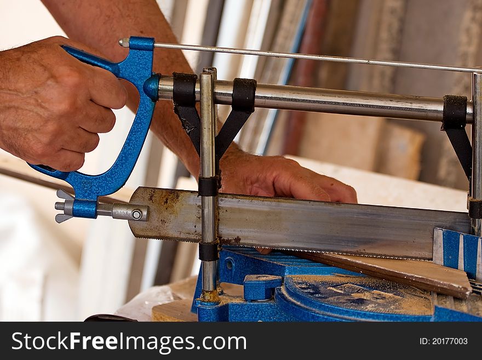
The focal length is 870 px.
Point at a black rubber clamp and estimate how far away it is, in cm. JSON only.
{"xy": [458, 130], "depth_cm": 78.6}
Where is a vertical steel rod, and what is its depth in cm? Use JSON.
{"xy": [207, 173], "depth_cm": 76.5}
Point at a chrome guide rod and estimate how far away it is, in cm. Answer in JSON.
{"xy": [327, 100], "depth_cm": 77.5}
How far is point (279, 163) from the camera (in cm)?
94.8
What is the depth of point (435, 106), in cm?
77.8
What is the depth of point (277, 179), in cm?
94.3
